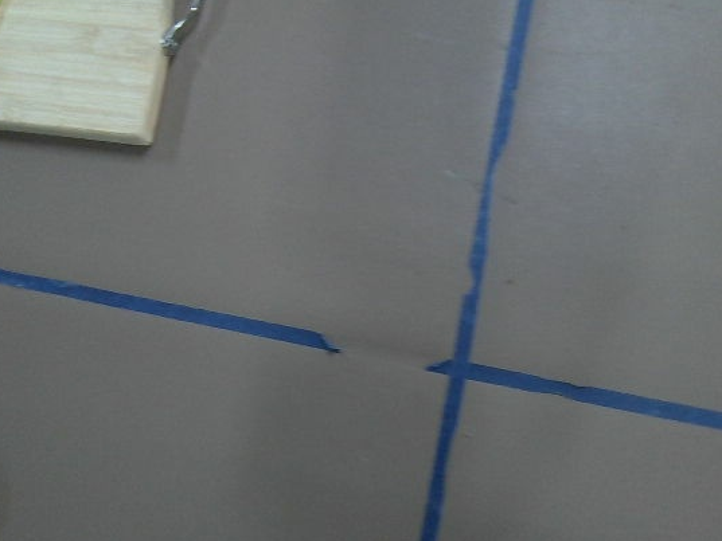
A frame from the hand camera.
**what depth is the spot at pixel (589, 449) at
(a) 0.248 m
(b) 0.124 m
(c) 0.351 m
(d) 0.175 m**
(c)

**How much distance separates the camera from the spot at pixel (350, 407)?
(a) 0.255 m
(b) 0.548 m
(c) 0.174 m
(d) 0.374 m**
(d)

**The spot at pixel (715, 496) and the spot at pixel (589, 449): distance?
(a) 0.071 m
(b) 0.043 m**
(a)

**Depth reading at the spot at pixel (715, 496)?
(a) 1.314 m
(b) 0.531 m
(c) 0.835 m
(d) 0.337 m**
(d)

**How far does the camera sit from the spot at pixel (140, 155)?
(a) 0.096 m
(b) 0.419 m
(c) 0.201 m**
(b)

**What's the z-distance of the spot at pixel (326, 266) from the camera?
(a) 0.389 m
(b) 0.213 m**
(a)

